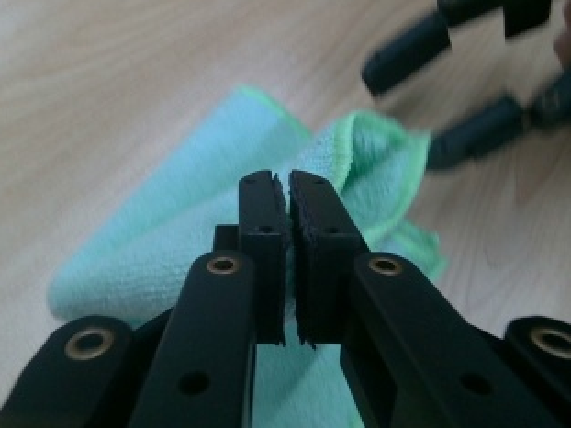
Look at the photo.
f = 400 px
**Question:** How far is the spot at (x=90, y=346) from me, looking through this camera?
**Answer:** 5.9 cm from the camera.

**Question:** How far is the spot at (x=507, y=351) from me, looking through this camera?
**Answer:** 6.4 cm from the camera.

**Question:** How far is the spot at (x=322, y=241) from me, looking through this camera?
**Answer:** 8.3 cm from the camera.

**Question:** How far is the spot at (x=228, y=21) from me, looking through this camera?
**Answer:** 21.9 cm from the camera.

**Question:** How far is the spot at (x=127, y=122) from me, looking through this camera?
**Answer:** 18.4 cm from the camera.

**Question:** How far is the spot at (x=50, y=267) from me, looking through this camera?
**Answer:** 15.4 cm from the camera.

